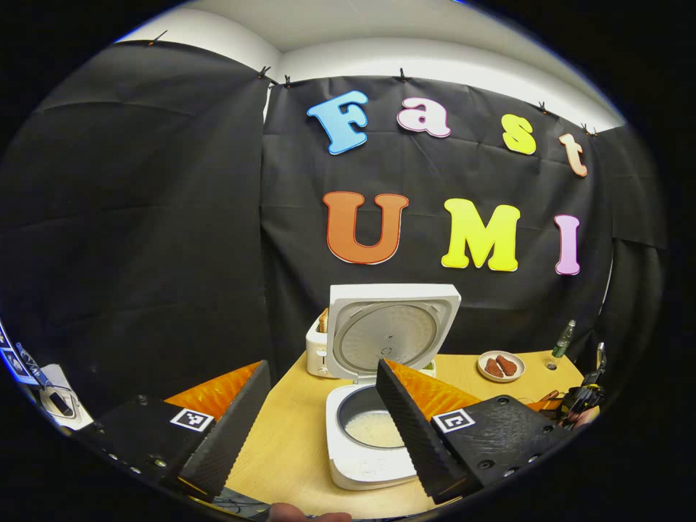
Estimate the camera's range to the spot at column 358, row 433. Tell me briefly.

The distance between the lens and the spot at column 358, row 433 is 0.34 m.

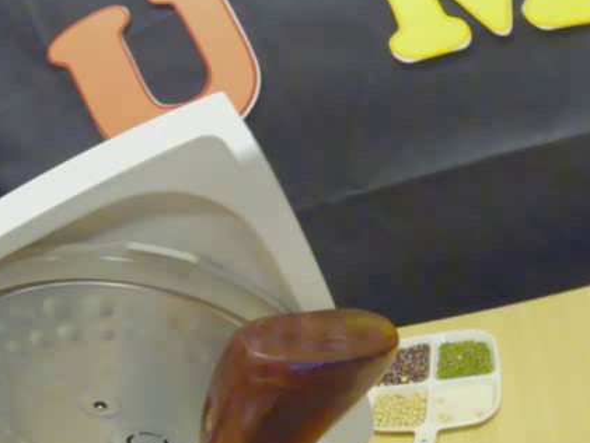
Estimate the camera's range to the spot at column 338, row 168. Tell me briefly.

The distance between the lens and the spot at column 338, row 168 is 0.64 m.

